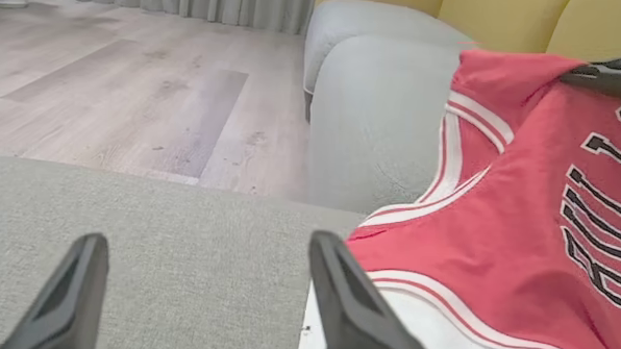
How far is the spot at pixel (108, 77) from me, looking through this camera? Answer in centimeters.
About 190.2 cm
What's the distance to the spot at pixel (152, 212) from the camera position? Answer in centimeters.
About 36.5 cm
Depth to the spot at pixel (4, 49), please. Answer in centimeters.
About 197.3 cm
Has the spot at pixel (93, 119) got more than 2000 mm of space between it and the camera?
No
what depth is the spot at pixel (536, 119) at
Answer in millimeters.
About 375 mm
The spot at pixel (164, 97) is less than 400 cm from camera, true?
Yes
